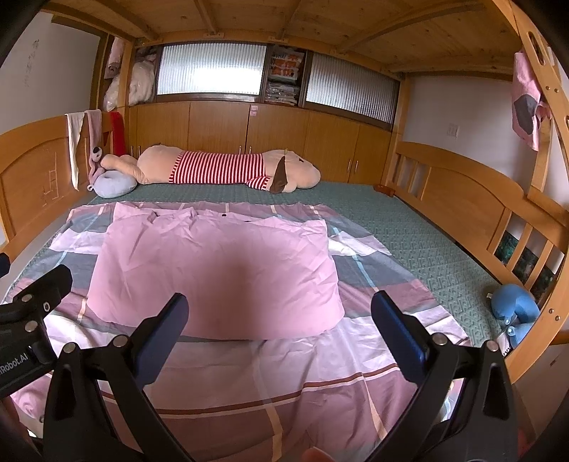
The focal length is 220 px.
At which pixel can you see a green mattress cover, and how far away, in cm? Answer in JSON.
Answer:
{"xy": [420, 242], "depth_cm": 85.5}

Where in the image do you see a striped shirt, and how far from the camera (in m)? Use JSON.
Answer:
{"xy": [228, 171], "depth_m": 1.131}

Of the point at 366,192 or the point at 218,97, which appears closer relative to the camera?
the point at 218,97

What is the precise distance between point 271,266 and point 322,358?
20.5 cm

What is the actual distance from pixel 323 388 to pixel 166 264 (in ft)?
1.21

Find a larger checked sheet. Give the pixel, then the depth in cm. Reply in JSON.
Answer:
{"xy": [285, 370], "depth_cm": 33.1}

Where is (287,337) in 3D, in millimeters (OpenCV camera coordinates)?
(12, 199, 378)

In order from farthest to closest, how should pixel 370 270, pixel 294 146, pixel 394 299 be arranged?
pixel 294 146, pixel 370 270, pixel 394 299

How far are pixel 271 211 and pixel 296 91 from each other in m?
1.09

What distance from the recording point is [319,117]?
129.2 centimetres

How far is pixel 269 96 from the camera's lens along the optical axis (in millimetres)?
1377

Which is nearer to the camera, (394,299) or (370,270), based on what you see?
(394,299)

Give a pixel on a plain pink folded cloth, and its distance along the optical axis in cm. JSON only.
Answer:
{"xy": [217, 270], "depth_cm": 39.0}

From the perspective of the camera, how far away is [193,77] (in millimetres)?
1081

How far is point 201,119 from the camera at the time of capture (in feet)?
3.86

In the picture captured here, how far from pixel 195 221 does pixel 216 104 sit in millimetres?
1049

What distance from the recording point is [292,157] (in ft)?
3.86

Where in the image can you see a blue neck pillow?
[516, 309]

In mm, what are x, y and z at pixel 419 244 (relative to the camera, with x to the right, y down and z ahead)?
(613, 57, 834)

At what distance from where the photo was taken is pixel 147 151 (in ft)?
3.33

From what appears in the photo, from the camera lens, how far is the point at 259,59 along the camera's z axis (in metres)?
1.09

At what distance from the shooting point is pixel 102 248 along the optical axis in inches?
14.96
